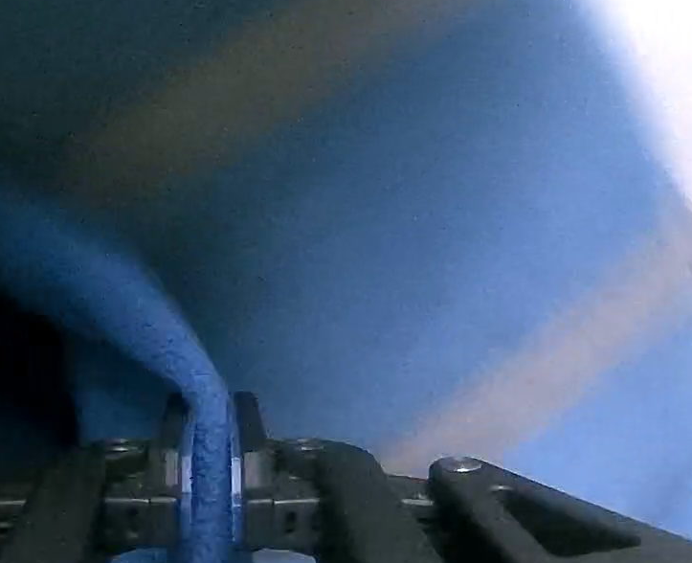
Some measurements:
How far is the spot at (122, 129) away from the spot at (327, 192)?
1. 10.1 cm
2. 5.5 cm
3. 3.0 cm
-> 1.
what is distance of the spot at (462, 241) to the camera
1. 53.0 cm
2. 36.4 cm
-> 2.
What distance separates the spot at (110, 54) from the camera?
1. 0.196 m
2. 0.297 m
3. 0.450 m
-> 2.
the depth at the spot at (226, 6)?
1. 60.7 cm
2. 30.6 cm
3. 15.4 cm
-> 2.
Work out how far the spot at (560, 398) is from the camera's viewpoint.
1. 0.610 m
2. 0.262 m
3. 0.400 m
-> 3.
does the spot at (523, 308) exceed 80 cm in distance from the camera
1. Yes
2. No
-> 2.
